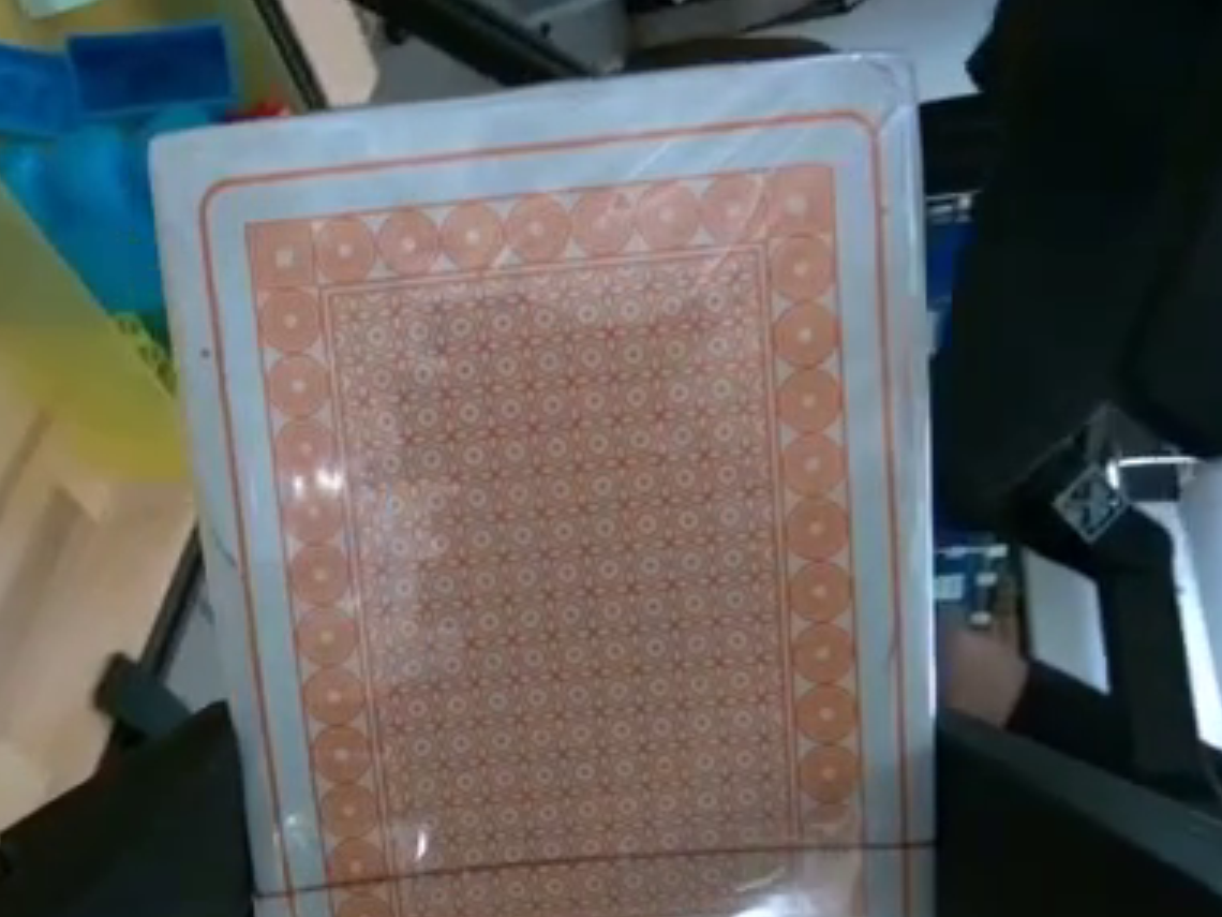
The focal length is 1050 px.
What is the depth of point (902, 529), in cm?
9.1
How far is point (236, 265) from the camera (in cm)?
9.2
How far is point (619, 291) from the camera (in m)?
0.089
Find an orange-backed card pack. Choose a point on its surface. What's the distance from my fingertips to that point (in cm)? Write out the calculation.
Where the fingertips would meet: pixel (592, 758), depth ≈ 11.0 cm
Orange-backed card pack: pixel (570, 535), depth ≈ 9.4 cm
Forward = object depth − fingertip depth = 9.4 − 11.0 = -1.6 cm
Right of the fingertips ≈ -0.3 cm
Down from the fingertips ≈ -2.3 cm
Straight-line distance = √(forward² + right² + down²) = √((-1.6)² + (-0.3)² + (-2.3)²) = 2.8 cm
